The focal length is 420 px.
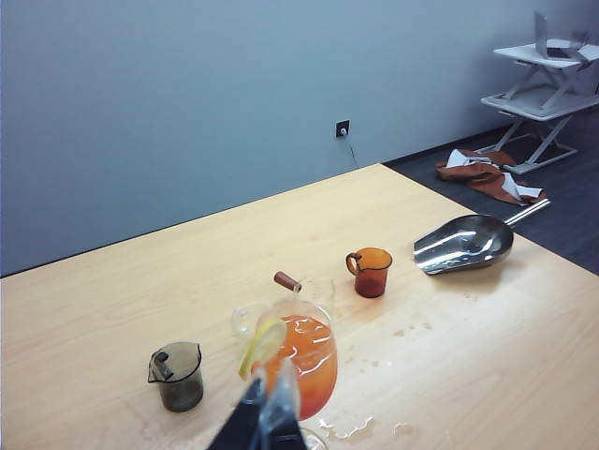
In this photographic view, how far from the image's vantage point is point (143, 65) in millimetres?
1673

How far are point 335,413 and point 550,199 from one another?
8.381ft

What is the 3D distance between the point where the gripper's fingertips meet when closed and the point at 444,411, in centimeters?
48.8

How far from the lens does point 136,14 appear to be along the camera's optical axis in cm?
157.9

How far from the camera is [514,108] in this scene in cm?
284.8

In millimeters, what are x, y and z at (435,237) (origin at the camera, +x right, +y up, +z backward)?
(236, -21, -782)

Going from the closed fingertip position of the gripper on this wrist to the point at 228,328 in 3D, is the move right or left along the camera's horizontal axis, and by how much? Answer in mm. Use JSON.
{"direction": "left", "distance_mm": 106}

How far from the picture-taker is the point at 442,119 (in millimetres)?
2979

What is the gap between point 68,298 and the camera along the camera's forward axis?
672 millimetres

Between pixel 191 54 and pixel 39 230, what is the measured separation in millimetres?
947

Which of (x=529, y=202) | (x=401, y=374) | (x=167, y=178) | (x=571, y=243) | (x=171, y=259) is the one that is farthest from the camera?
(x=529, y=202)

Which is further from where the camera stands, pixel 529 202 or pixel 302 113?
pixel 529 202

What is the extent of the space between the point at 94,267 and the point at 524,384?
2.249 feet

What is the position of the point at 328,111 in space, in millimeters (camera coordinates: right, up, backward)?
(119, 635, -2347)

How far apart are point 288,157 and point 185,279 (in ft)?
5.517

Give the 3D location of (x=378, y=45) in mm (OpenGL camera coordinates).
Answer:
(389, 987, -2333)

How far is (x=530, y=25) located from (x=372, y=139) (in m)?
1.462

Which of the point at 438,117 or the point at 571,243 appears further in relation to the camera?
the point at 438,117

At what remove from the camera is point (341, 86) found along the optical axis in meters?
2.318

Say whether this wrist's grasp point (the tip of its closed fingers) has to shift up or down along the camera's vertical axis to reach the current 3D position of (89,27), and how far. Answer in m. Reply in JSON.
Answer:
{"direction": "up", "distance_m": 0.741}

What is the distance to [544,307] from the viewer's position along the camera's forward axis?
2.189ft

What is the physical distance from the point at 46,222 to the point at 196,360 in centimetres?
154.5

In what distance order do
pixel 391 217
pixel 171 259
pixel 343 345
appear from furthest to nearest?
pixel 391 217
pixel 171 259
pixel 343 345

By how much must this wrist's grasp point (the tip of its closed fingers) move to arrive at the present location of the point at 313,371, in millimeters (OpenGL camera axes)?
(14, -78, -244)

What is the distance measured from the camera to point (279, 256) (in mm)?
772

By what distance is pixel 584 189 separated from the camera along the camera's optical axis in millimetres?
2697

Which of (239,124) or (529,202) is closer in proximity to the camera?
(239,124)
